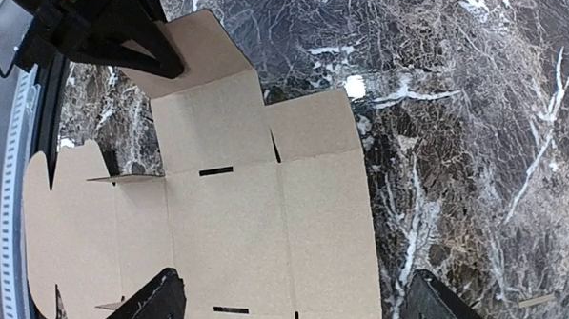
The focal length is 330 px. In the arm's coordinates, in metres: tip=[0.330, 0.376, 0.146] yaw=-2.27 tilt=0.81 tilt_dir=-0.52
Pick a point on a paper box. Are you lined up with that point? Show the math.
Paper box: at (257, 212)
Spot straight below the gripper: (330, 262)
Error right in the picture ≈ -0.050 m
Error up in the picture ≈ 0.033 m
Picture right, in the arm's axes = (cos(yaw), sin(yaw)) = (cos(-2.27), sin(-2.27)) = (-0.644, -0.765)
Picture up, in the arm's axes = (-sin(yaw), cos(yaw)) = (0.765, -0.644)
Move = error right × picture right + error up × picture up = -0.050 × (-0.644, -0.765) + 0.033 × (0.765, -0.644) = (0.057, 0.017) m
Goal = tip + move = (0.330, 0.376) + (0.057, 0.017) = (0.387, 0.393) m
Distance to move = √(0.057² + 0.017²) = 0.059 m
Lined up (within 0.02 m)? 0.059 ≥ 0.02, so no
